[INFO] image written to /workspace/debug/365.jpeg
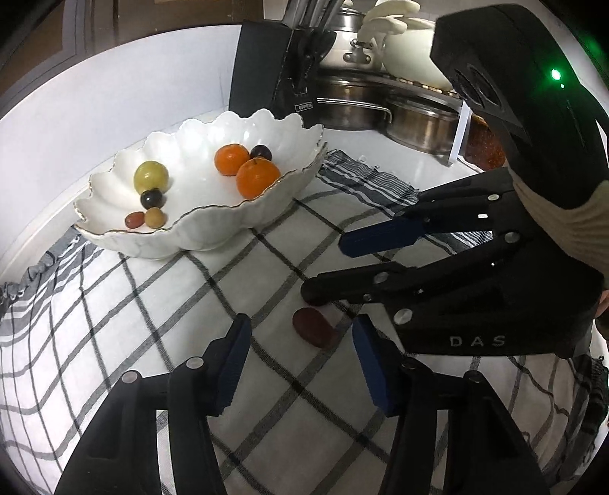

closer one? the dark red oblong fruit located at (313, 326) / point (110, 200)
the dark red oblong fruit located at (313, 326)
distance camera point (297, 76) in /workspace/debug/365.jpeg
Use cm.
26.1 centimetres
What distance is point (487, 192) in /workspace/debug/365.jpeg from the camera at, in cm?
9.7 centimetres
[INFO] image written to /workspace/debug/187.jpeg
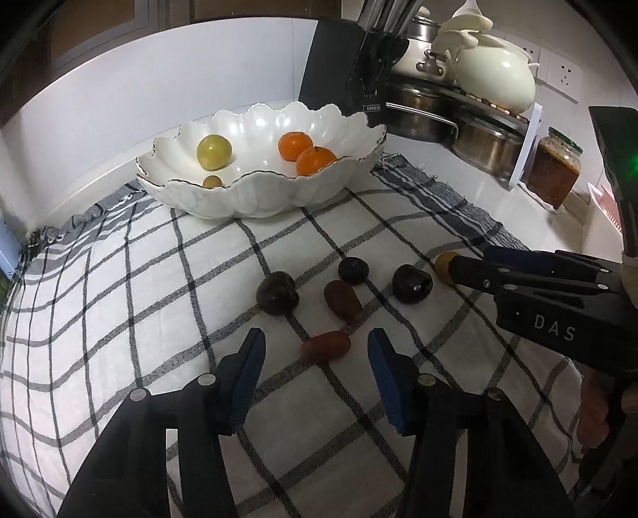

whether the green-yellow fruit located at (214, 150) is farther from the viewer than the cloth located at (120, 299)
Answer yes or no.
yes
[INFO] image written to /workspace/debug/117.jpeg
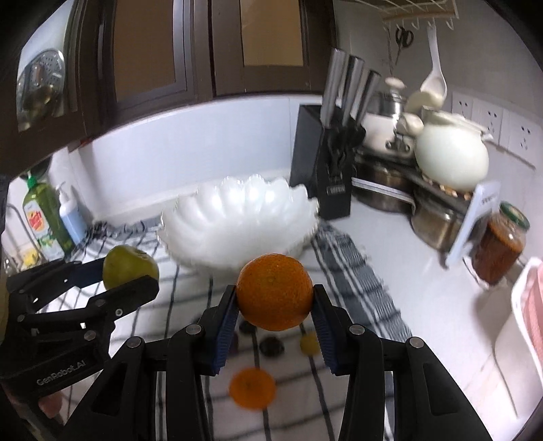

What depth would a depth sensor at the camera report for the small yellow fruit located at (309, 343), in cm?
20.7 centimetres
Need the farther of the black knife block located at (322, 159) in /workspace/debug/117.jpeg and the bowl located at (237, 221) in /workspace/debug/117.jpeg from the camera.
the bowl
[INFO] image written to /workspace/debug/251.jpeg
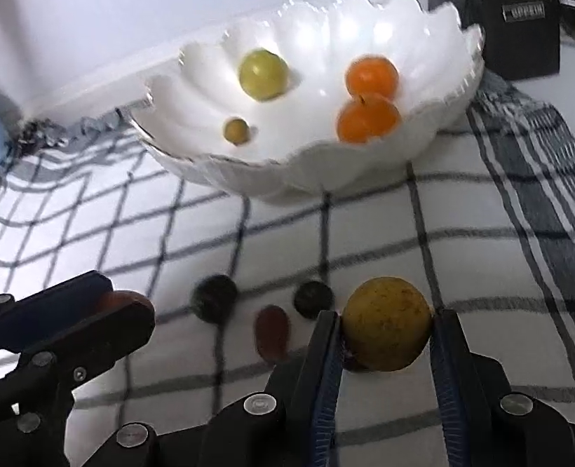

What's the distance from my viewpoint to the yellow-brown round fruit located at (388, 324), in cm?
11.2 centimetres
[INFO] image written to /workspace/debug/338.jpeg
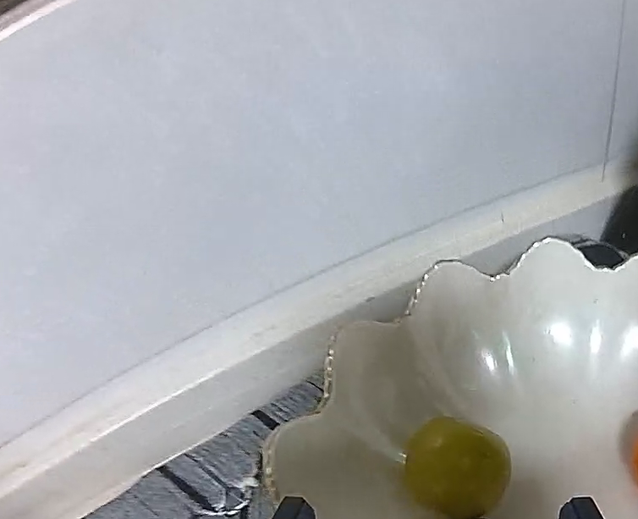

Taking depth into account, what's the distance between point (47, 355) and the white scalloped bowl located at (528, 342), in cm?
25.4 centimetres
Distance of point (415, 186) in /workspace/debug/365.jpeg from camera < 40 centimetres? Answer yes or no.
yes
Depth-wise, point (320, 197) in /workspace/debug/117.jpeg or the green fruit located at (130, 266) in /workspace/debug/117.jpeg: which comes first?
the green fruit located at (130, 266) in /workspace/debug/117.jpeg
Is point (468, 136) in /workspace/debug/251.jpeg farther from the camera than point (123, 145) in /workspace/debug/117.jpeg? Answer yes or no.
no
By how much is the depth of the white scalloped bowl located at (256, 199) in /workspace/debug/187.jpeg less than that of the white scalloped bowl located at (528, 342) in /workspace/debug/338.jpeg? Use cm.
8.5 centimetres
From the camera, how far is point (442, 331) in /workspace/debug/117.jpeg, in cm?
20.0 centimetres
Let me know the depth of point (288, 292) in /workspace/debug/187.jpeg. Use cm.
15.1 centimetres
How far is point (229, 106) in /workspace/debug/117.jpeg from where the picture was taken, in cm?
40.4 centimetres
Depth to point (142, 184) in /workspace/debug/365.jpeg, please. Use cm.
22.3 centimetres
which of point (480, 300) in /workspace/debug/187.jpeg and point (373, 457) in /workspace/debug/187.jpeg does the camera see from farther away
point (480, 300) in /workspace/debug/187.jpeg
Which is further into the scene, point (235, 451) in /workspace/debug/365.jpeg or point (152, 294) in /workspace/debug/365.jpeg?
point (152, 294) in /workspace/debug/365.jpeg
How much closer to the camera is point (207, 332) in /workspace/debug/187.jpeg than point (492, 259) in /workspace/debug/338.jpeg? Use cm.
16.1 centimetres
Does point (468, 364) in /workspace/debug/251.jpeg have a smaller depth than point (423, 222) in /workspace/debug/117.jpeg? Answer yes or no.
yes
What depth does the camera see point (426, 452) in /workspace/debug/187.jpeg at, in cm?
4.4 centimetres
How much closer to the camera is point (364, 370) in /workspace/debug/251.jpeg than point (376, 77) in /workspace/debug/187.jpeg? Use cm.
6.9 centimetres
